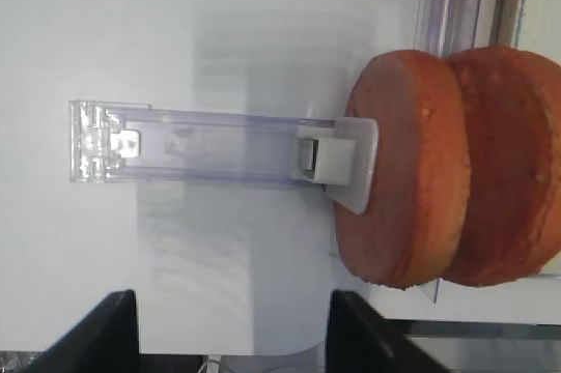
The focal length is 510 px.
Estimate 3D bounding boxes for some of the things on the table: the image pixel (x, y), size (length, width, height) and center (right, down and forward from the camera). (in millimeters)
- clear plastic slider: [110, 142]; [127, 37, 57]; [-33, -15, 221] mm

